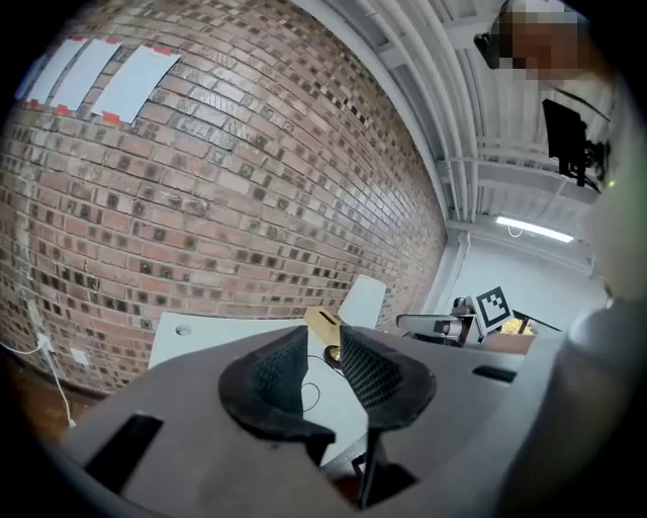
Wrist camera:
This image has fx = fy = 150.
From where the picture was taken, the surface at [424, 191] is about 1432 mm away.
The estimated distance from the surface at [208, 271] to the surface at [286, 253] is 322 mm.
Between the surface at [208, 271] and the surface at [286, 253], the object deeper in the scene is the surface at [286, 253].
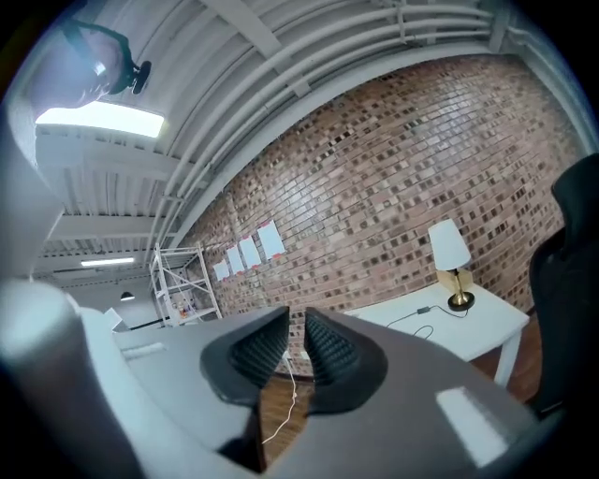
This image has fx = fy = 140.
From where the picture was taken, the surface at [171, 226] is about 2253 mm away.
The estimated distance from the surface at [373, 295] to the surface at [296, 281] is 589 mm.
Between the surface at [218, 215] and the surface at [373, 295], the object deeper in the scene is the surface at [218, 215].
